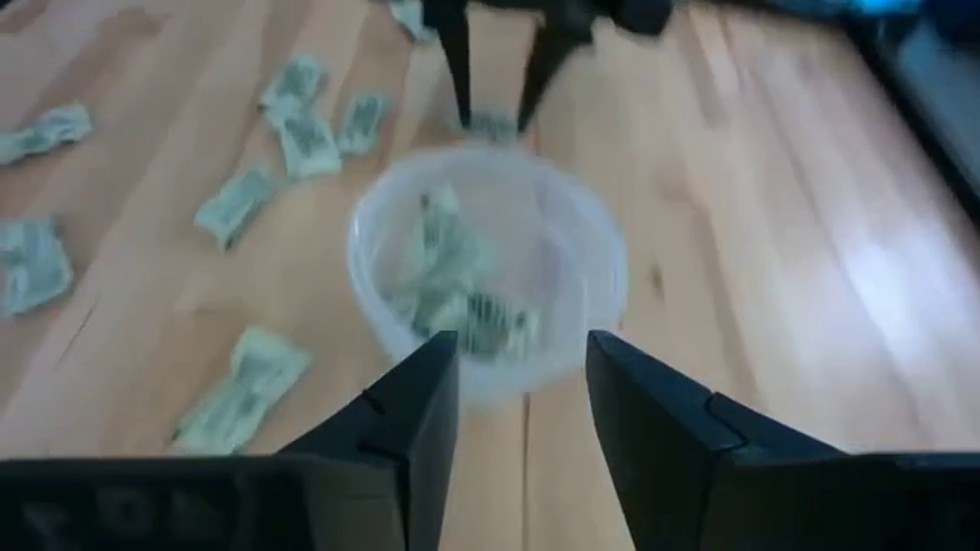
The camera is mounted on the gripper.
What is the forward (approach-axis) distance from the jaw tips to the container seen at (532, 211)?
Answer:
12.9cm
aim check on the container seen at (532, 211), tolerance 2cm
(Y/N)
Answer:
Y
